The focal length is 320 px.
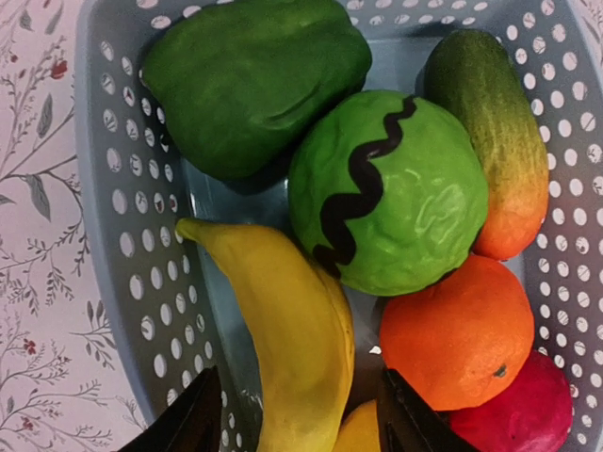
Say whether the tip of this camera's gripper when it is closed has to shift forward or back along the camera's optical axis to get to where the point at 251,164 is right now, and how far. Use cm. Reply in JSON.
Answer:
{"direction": "forward", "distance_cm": 2.4}

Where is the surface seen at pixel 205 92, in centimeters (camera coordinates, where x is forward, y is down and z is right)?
(10.2, -4.4, -3.2)

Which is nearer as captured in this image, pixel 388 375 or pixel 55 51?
pixel 388 375

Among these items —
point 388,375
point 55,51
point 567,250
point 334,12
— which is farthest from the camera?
point 55,51

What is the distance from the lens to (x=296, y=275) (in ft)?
0.35

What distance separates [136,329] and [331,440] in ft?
0.27

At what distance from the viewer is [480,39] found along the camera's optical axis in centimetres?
11.9

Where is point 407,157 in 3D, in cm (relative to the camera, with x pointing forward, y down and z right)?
(8.8, -1.9, 3.2)

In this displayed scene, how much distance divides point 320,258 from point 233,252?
0.102 feet

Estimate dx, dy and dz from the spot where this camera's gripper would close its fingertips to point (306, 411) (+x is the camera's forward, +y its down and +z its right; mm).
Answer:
(4, 13, 2)

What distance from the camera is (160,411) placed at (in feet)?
0.30

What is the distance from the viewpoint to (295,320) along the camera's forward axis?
0.332 feet

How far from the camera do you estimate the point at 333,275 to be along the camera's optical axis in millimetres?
115

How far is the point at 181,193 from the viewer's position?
15.5cm

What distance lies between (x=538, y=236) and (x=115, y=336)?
8.29 inches

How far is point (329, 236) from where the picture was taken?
0.10 metres

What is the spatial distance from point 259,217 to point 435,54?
0.405ft

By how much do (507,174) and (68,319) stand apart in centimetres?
26.2

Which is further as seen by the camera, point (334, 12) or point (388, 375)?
point (334, 12)

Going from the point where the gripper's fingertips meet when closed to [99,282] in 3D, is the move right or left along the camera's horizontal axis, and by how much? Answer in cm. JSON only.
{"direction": "left", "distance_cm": 6.2}

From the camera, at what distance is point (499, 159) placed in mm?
118

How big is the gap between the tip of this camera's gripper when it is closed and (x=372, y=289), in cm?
4.1

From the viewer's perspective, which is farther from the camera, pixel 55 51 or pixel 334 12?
pixel 55 51

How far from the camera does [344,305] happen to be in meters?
0.13

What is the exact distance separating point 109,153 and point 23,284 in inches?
6.47

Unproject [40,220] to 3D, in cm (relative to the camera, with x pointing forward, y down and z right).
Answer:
(16.5, -0.1, -17.0)

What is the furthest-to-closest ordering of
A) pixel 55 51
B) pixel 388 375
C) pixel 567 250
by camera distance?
pixel 55 51
pixel 567 250
pixel 388 375
